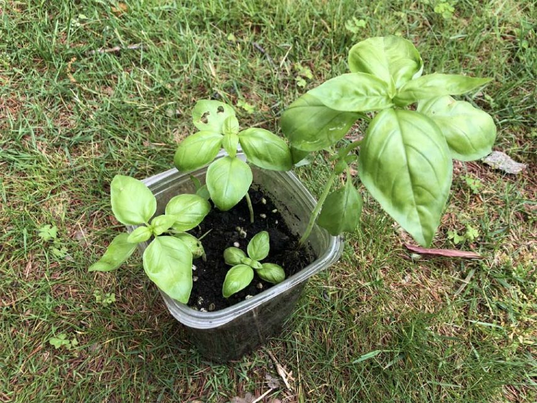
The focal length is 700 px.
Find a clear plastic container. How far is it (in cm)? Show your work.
Pixel: (267, 303)
Endpoints: (227, 360), (272, 171)
Apparent size = sqrt((272 - 227)**2 + (360 - 171)**2) = 194 px
Real size ~ 12.9 cm
Distance = focal length * real size / apparent size = 700 * 12.9 / 194 = 46.5 cm
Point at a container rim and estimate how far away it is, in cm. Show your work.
Pixel: (264, 295)
Endpoints: (168, 309), (323, 229)
Apparent size = sqrt((323 - 168)**2 + (309 - 229)**2) = 174 px
Real size ~ 10.5 cm
Distance = focal length * real size / apparent size = 700 * 10.5 / 174 = 42.2 cm
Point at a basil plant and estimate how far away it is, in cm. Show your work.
Pixel: (390, 136)
Endpoints: (301, 239), (463, 75)
Apparent size = sqrt((463 - 301)**2 + (239 - 75)**2) = 231 px
Real size ~ 11.7 cm
Distance = focal length * real size / apparent size = 700 * 11.7 / 231 = 35.5 cm
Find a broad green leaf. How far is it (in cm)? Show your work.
Pixel: (407, 170)
Endpoints: (390, 109), (428, 245)
Apparent size = sqrt((428 - 390)**2 + (245 - 109)**2) = 141 px
Real size ~ 6.9 cm
Distance = focal length * real size / apparent size = 700 * 6.9 / 141 = 34.3 cm
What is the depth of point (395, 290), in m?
0.562
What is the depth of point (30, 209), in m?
0.566
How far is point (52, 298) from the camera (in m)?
0.542
